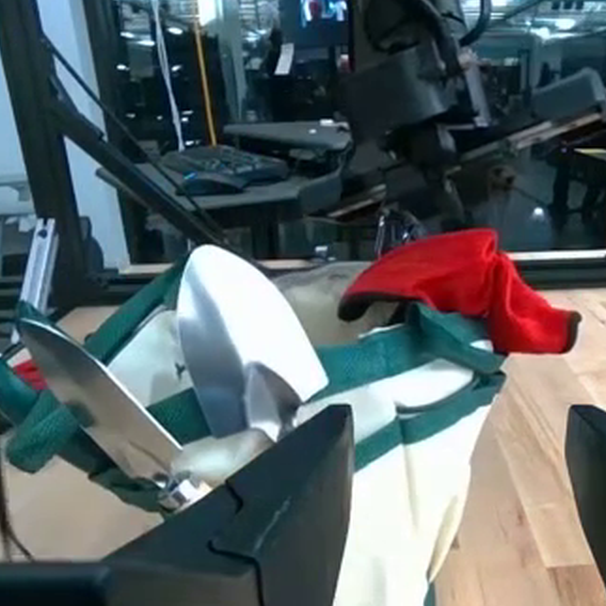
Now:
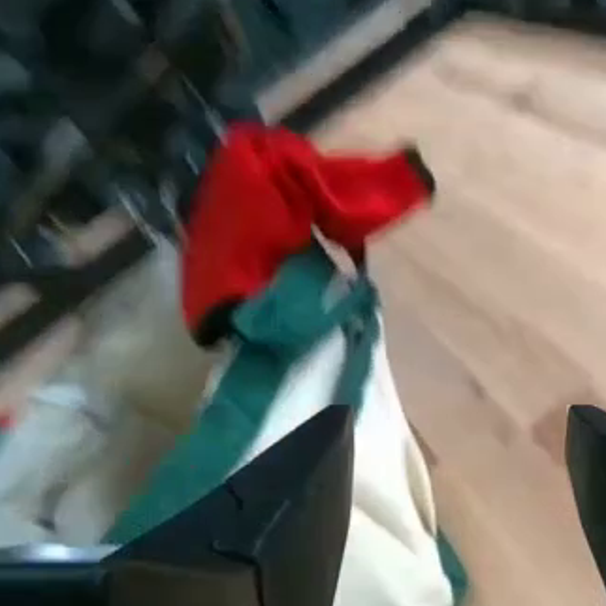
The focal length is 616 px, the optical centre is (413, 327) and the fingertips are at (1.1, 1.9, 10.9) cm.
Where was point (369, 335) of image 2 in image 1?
[488, 389]
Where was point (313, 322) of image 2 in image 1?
[460, 349]
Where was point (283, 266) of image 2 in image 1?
[452, 313]
